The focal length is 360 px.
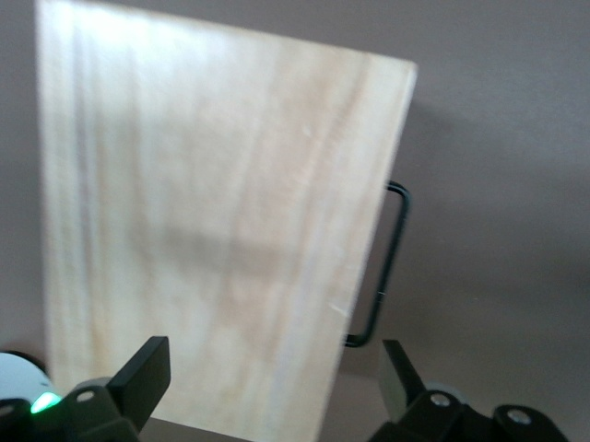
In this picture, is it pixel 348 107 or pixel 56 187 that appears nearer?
pixel 348 107

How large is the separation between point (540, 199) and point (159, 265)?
0.449 metres

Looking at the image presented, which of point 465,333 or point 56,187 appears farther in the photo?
point 465,333

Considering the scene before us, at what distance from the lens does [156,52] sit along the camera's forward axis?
241mm

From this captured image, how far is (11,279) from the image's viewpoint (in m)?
0.562

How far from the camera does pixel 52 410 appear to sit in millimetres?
105

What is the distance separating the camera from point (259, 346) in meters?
0.300

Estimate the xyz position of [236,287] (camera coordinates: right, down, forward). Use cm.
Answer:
(-4.9, 5.0, 28.7)

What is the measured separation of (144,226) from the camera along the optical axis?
0.279m

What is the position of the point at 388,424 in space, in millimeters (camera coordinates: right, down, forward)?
(22, 49, 88)

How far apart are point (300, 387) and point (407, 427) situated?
0.240m

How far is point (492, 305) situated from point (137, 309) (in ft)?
1.466

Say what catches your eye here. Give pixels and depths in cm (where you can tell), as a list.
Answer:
- handle [383, 276]
- box [212, 239]: 27.7 cm

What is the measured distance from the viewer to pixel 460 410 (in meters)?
0.100

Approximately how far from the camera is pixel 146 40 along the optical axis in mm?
239

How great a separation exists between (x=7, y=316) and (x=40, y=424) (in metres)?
0.639

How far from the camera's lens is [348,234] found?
0.862 ft
